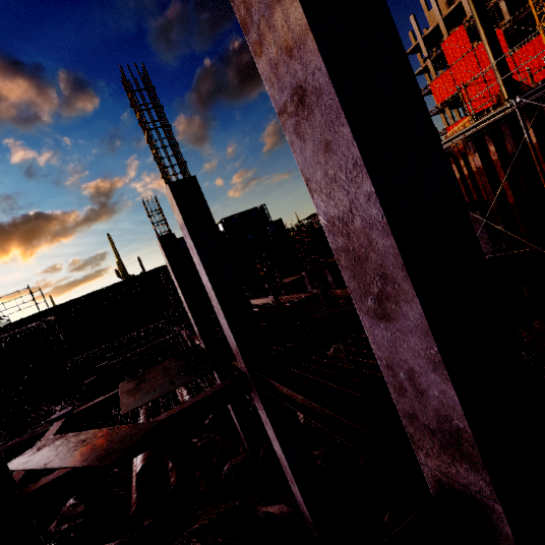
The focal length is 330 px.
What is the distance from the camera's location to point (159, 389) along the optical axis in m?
7.81

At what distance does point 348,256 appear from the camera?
226 centimetres

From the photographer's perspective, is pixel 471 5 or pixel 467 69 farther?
pixel 467 69

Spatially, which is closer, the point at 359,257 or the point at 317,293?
the point at 359,257

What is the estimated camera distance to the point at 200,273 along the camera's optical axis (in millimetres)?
6839

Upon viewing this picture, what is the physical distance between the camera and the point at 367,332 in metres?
2.40

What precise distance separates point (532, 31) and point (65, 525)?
237 ft

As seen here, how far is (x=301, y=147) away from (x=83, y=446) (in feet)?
22.7

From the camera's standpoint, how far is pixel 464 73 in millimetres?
52711

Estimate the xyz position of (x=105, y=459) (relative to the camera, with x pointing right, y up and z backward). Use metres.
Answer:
(-2.73, -3.05, -5.11)

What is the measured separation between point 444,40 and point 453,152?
44.9 m

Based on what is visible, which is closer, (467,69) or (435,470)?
(435,470)

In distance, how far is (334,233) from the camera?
2.30 meters

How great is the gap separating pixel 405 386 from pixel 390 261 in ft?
3.07

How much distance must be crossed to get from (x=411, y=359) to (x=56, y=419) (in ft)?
35.8

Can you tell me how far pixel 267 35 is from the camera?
6.94 feet

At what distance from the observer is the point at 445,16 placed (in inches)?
2147

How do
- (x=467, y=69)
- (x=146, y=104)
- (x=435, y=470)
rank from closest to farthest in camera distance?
(x=435, y=470) < (x=146, y=104) < (x=467, y=69)

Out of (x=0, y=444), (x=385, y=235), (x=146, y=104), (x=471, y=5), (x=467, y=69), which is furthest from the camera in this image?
(x=467, y=69)

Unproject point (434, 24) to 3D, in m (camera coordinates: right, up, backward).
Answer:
(26.51, 40.57, -55.86)

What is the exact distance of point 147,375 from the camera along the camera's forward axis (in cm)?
1045

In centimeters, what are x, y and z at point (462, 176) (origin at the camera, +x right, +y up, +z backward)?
(1096, 554, -1958)

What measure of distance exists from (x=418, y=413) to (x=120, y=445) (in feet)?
17.1
